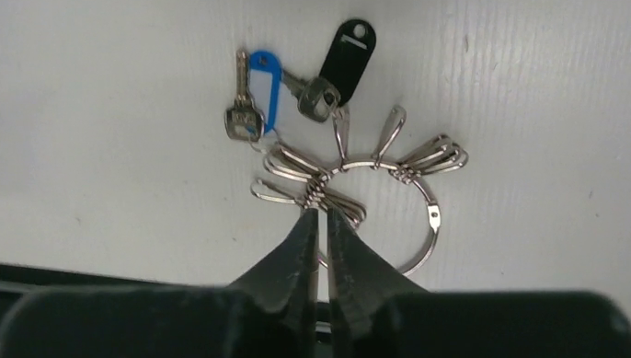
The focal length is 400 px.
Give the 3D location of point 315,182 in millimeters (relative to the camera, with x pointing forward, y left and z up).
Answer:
(241, 0, -2)

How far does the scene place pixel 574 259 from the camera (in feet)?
0.749

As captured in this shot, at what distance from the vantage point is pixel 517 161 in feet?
0.707

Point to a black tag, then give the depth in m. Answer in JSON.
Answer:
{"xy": [349, 52], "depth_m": 0.210}

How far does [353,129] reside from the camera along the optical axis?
22.7 centimetres

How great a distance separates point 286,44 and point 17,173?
0.217 meters

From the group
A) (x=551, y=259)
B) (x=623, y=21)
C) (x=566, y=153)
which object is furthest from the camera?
(x=551, y=259)

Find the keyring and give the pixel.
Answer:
[432, 219]

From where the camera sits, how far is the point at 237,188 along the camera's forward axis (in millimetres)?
254

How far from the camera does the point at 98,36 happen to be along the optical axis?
0.236m

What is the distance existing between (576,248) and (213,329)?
0.253 m

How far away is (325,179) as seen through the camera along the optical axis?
0.240m

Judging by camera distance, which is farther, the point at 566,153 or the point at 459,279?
the point at 459,279

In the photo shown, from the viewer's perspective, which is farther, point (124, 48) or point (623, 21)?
point (124, 48)

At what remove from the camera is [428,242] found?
243 millimetres

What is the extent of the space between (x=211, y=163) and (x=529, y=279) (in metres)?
0.208

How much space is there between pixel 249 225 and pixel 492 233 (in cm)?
15.0

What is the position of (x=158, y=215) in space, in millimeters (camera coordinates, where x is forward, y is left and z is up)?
(273, 106, -25)

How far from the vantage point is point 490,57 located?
0.656ft
